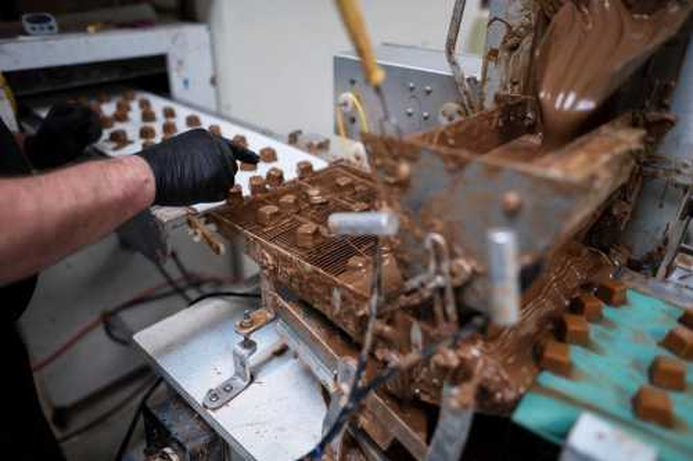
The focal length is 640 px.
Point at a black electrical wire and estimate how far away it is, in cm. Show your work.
Pixel: (383, 380)
Edges: (301, 458), (480, 316)
Size in pixels = sqrt((480 - 301)^2 + (458 - 316)^2) = 228 px
Actual size ≈ 23.3 cm
Depth = focal length * actual size / size in pixels = 640 * 23.3 / 228 = 65.4 cm
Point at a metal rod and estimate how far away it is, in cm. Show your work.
Pixel: (503, 276)
Edges: (501, 229), (506, 326)
Size in pixels = sqrt((506 - 501)^2 + (326 - 229)^2) = 97 px
Actual size ≈ 8.4 cm
Depth = focal length * actual size / size in pixels = 640 * 8.4 / 97 = 55.4 cm
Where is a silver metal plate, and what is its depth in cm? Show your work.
Pixel: (261, 403)
Edges: (164, 320), (315, 443)
Size in pixels = sqrt((315 - 164)^2 + (443 - 320)^2) = 195 px
Actual size ≈ 27.2 cm
Depth = focal length * actual size / size in pixels = 640 * 27.2 / 195 = 89.3 cm
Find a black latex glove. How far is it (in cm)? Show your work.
Pixel: (194, 168)
Edges: (154, 175), (257, 155)
Size in pixels = sqrt((257 - 154)^2 + (175 - 155)^2) = 105 px
Actual size ≈ 14.6 cm
Depth = focal length * actual size / size in pixels = 640 * 14.6 / 105 = 89.0 cm
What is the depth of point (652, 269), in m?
0.84
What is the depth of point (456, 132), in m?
0.72
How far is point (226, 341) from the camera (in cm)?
96.2
